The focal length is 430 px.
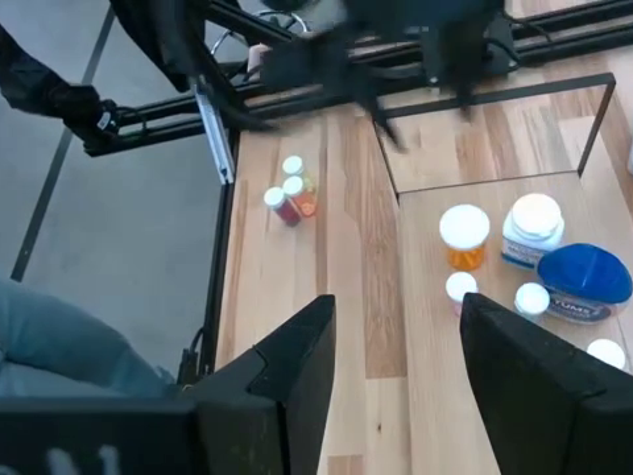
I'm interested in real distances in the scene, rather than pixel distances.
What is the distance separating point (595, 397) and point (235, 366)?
2.11 inches

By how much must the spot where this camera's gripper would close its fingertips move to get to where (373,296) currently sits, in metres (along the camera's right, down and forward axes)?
(0.047, 0.050, 0.392)

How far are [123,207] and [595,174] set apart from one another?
175.4cm

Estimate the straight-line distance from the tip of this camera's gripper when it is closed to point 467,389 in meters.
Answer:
0.324

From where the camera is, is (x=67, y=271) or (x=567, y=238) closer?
(x=567, y=238)

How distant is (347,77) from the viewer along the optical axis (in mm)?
256

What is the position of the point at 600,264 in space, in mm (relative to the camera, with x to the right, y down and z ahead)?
(219, 21, 308)

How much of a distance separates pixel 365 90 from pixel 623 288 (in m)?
0.246

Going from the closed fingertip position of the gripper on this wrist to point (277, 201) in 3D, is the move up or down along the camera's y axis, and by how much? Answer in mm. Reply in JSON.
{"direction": "up", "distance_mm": 64}

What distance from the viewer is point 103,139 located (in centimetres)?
72.1

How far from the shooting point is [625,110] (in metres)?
0.495

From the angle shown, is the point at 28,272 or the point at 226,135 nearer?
the point at 226,135

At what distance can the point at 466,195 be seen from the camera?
0.468 m

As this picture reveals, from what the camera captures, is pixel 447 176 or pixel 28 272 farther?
pixel 28 272

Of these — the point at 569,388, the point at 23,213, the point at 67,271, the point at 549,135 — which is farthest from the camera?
the point at 23,213

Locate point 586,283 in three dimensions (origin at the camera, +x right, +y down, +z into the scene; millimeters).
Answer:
(209, 35, 311)

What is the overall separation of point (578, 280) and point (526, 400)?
0.293m

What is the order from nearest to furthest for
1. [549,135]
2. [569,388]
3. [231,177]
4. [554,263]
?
[569,388] < [554,263] < [549,135] < [231,177]

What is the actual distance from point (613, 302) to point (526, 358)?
1.023ft

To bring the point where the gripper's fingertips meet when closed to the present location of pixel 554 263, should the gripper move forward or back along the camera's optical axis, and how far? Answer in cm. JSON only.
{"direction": "forward", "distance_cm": 22.1}

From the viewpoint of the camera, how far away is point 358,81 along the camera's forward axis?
0.852 ft

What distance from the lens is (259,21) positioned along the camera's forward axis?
0.549 m

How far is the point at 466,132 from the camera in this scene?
55.7 cm

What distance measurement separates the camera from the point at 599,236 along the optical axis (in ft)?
1.448

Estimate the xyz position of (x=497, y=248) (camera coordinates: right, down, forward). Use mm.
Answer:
(190, 12, 429)

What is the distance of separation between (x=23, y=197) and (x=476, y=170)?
2.158 metres

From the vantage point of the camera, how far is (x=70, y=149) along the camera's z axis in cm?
211.4
